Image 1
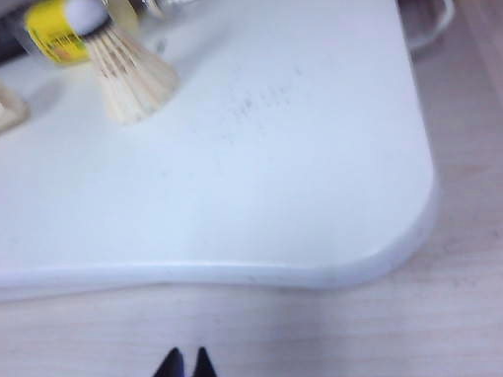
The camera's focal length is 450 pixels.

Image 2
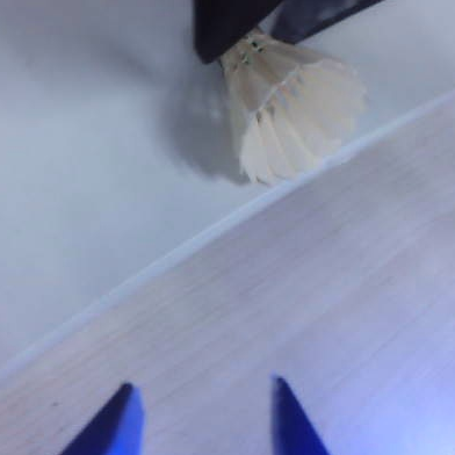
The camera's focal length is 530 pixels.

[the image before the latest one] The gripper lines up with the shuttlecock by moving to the left.
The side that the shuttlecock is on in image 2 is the right.
